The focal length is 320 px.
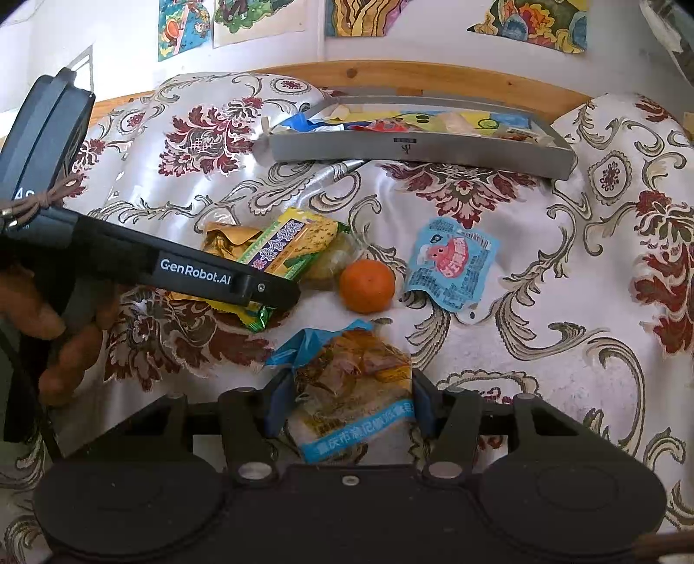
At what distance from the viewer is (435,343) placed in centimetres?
18.0

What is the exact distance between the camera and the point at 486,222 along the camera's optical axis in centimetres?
25.3

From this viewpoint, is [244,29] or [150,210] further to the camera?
[244,29]

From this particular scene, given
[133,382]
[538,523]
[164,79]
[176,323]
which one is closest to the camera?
[538,523]

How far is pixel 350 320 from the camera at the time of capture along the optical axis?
0.210 meters

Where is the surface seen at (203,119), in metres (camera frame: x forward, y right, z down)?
(0.398, -0.221, -0.269)

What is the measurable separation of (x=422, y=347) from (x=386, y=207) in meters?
0.147

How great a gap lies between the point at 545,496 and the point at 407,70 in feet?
2.005

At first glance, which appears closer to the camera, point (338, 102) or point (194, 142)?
point (194, 142)

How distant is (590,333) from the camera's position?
0.144 m

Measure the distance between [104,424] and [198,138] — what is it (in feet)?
1.322

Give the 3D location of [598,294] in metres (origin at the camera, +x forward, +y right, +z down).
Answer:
(0.180, 0.175, -0.003)

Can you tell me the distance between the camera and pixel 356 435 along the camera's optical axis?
10.9 cm

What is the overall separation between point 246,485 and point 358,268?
0.179 meters

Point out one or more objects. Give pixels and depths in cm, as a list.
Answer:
- grey tray [416, 149]: 31.1 cm

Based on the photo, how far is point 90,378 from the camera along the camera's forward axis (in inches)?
5.29

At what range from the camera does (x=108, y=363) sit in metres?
0.141

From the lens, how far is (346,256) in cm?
24.0
